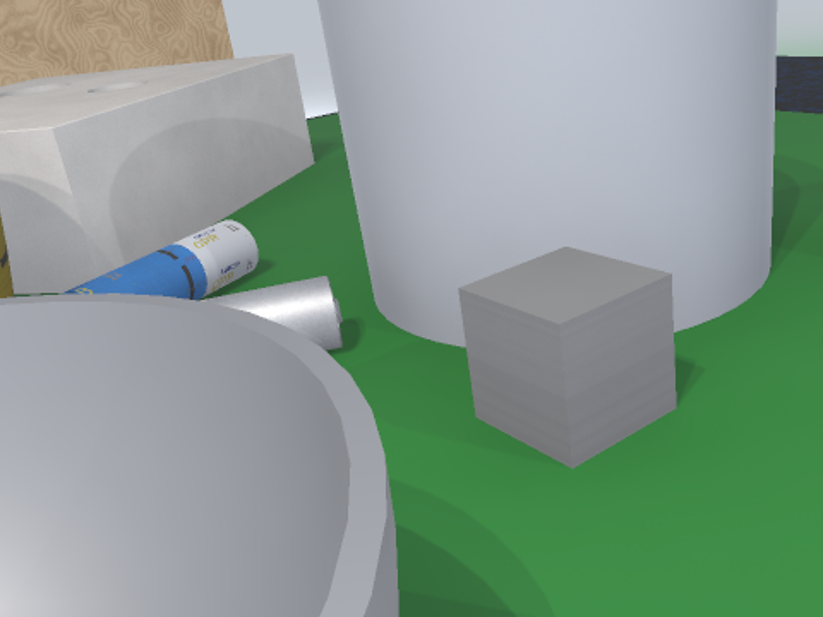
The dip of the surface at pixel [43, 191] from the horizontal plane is 90 deg.
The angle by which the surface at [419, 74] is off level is 89 deg.
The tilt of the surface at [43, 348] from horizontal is 85 deg.
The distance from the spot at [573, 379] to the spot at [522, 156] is 6.5 cm.
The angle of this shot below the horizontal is 22 deg.
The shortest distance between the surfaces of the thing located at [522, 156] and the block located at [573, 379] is 1.0 cm.
